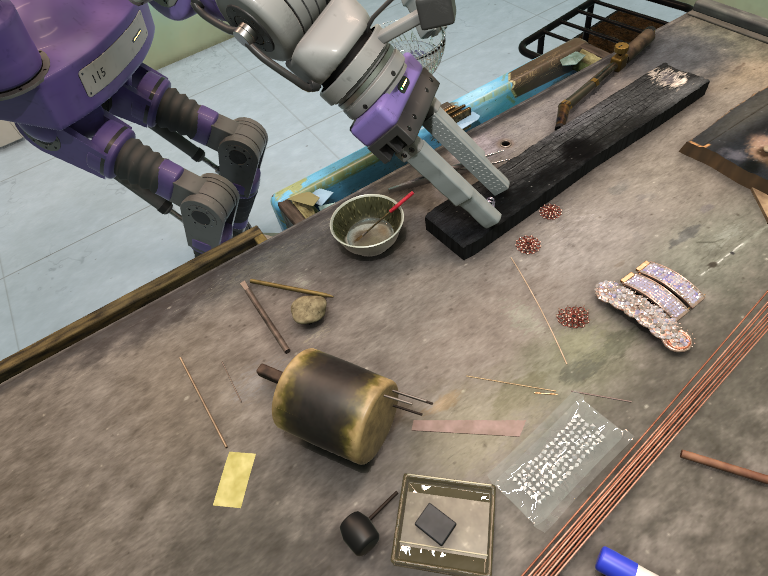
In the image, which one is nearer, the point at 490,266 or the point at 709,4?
the point at 490,266

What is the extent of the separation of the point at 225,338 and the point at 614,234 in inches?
14.17

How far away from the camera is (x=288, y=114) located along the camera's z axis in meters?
2.04

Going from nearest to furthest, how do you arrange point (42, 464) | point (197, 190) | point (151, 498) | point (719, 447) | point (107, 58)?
point (719, 447)
point (151, 498)
point (42, 464)
point (107, 58)
point (197, 190)

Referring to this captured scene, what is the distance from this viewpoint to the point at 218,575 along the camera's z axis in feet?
1.14

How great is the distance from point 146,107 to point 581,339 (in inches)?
44.10

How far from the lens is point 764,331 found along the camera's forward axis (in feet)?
1.31

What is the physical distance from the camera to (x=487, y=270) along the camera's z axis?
0.47m

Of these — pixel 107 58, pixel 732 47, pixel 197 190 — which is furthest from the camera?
pixel 197 190

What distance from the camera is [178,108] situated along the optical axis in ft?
3.95

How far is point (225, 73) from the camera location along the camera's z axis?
230.0cm

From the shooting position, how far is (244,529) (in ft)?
1.19

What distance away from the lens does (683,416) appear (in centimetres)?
36.6

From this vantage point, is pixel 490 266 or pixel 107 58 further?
pixel 107 58

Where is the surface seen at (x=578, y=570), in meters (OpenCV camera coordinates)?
(0.118, 0.172, 0.321)

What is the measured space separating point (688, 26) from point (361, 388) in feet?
2.11

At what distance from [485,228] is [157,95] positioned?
99.4 centimetres

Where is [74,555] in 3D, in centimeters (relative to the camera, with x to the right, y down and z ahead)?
(-21.6, 18.6, 36.8)

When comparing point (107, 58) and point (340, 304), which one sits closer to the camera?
point (340, 304)

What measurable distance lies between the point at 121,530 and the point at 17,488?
10.2 cm

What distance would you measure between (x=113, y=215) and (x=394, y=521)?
1.77m

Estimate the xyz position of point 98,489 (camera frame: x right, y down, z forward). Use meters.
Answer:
(-0.214, 0.151, 0.396)

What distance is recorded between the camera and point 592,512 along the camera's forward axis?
33.5cm
